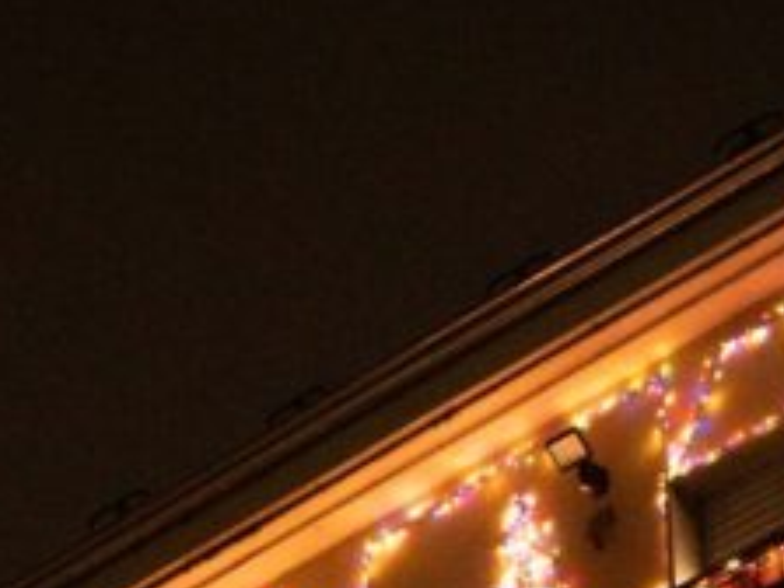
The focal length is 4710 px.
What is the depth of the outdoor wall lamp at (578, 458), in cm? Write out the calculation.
Edges: (560, 430), (600, 498)
Real span ~ 31.3 cm
Span in pixels = sqrt((600 - 560)**2 + (498 - 430)**2) = 79 px
Distance from the camera = focal length * real span / span in pixels = 4710 * 31.3 / 79 = 1866.1 cm
